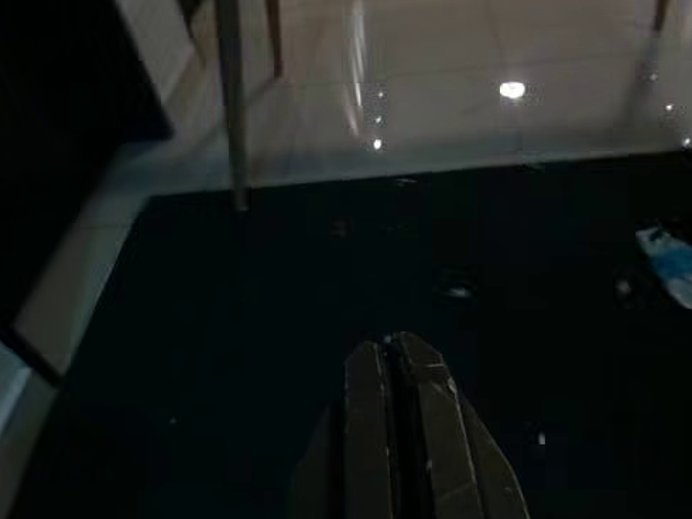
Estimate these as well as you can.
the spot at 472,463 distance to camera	7.4 cm
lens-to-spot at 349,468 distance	7.1 cm
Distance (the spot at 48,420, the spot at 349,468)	111.5 cm
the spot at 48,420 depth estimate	101.7 cm
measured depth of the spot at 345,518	6.8 cm
